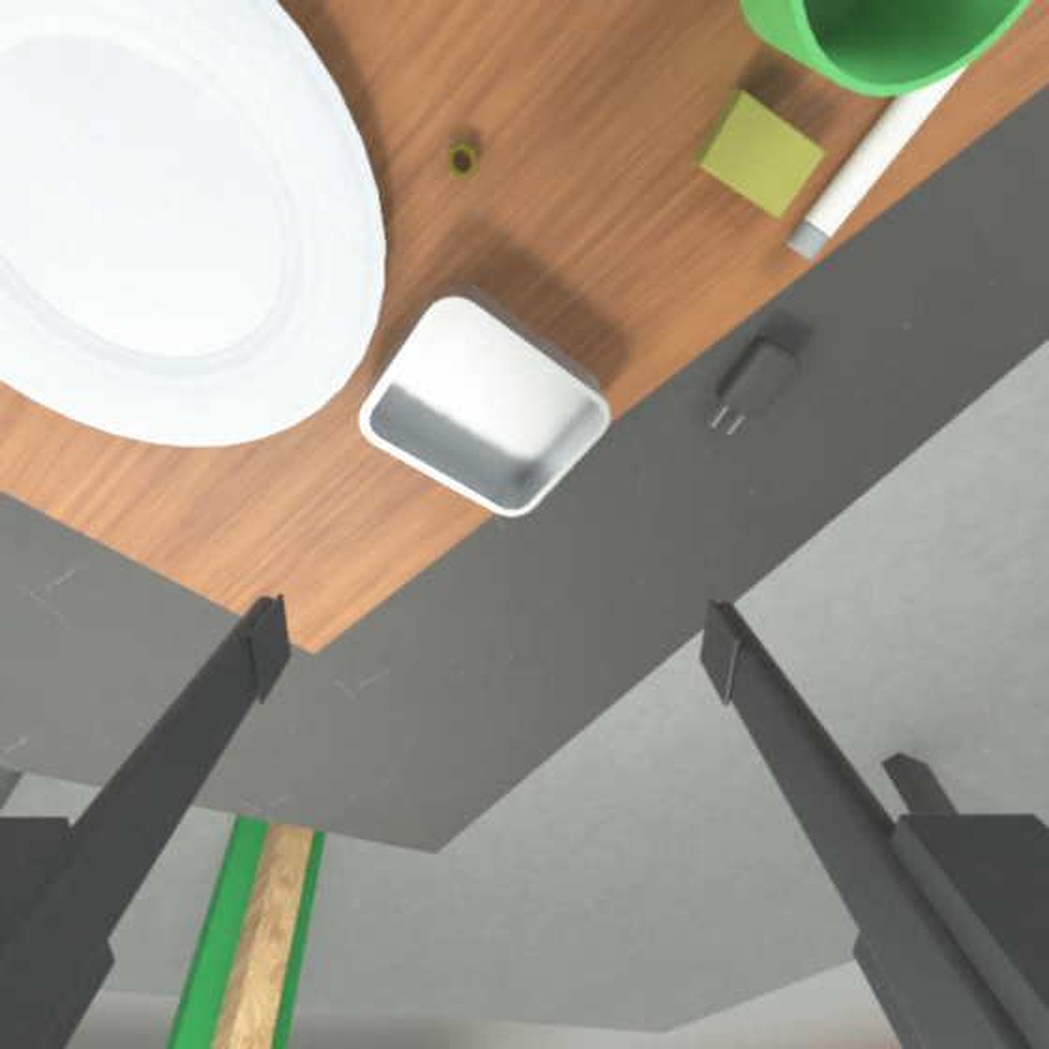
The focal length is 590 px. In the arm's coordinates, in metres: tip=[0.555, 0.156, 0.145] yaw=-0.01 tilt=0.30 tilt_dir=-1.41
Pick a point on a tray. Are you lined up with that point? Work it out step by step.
Tray: pixel (484, 401)
Going straight down, the gripper lands at: (479, 265)
Error right in the picture ≈ 0.002 m
Error up in the picture ≈ -0.075 m
Picture right, in the arm's axes = (cos(yaw), sin(yaw)) = (cos(-0.01), sin(-0.01)) = (1.000, -0.010)
Picture up, in the arm's axes = (-sin(yaw), cos(yaw)) = (0.010, 1.000)
Move = error right × picture right + error up × picture up = 0.002 × (1.000, -0.010) + (-0.075) × (0.010, 1.000) = (0.001, -0.075) m
Goal = tip + move = (0.555, 0.156) + (0.001, -0.075) = (0.556, 0.081) m
Distance to move = √(0.001² + (-0.075)²) = 0.075 m
Lined up (within 0.02 m)? 0.075 ≥ 0.02, so no
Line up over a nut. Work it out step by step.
Nut: pixel (450, 162)
Going straight down, the gripper lands at: (479, 265)
Error right in the picture ≈ -0.013 m
Error up in the picture ≈ 0.046 m
Picture right, in the arm's axes = (cos(yaw), sin(yaw)) = (cos(-0.01), sin(-0.01)) = (1.000, -0.010)
Picture up, in the arm's axes = (-sin(yaw), cos(yaw)) = (0.010, 1.000)
Move = error right × picture right + error up × picture up = -0.013 × (1.000, -0.010) + 0.046 × (0.010, 1.000) = (-0.013, 0.046) m
Goal = tip + move = (0.555, 0.156) + (-0.013, 0.046) = (0.542, 0.202) m
Distance to move = √((-0.013)² + 0.046²) = 0.048 m
Lined up already (within 0.02 m)? 0.048 ≥ 0.02, so no
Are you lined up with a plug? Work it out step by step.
Plug: pixel (755, 381)
Going straight down, the gripper lands at: (479, 265)
Error right in the picture ≈ 0.155 m
Error up in the picture ≈ -0.054 m
Picture right, in the arm's axes = (cos(yaw), sin(yaw)) = (cos(-0.01), sin(-0.01)) = (1.000, -0.010)
Picture up, in the arm's axes = (-sin(yaw), cos(yaw)) = (0.010, 1.000)
Move = error right × picture right + error up × picture up = 0.155 × (1.000, -0.010) + (-0.054) × (0.010, 1.000) = (0.154, -0.056) m
Goal = tip + move = (0.555, 0.156) + (0.154, -0.056) = (0.709, 0.100) m
Distance to move = √(0.154² + (-0.056)²) = 0.164 m
Lined up (within 0.02 m)? 0.164 ≥ 0.02, so no
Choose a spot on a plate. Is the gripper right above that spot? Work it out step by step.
Plate: pixel (178, 218)
Going straight down, the gripper lands at: (479, 265)
Error right in the picture ≈ -0.139 m
Error up in the picture ≈ 0.019 m
Picture right, in the arm's axes = (cos(yaw), sin(yaw)) = (cos(-0.01), sin(-0.01)) = (1.000, -0.010)
Picture up, in the arm's axes = (-sin(yaw), cos(yaw)) = (0.010, 1.000)
Move = error right × picture right + error up × picture up = -0.139 × (1.000, -0.010) + 0.019 × (0.010, 1.000) = (-0.139, 0.020) m
Goal = tip + move = (0.555, 0.156) + (-0.139, 0.020) = (0.416, 0.176) m
Distance to move = √((-0.139)² + 0.020²) = 0.140 m
Lined up (within 0.02 m)? 0.140 ≥ 0.02, so no
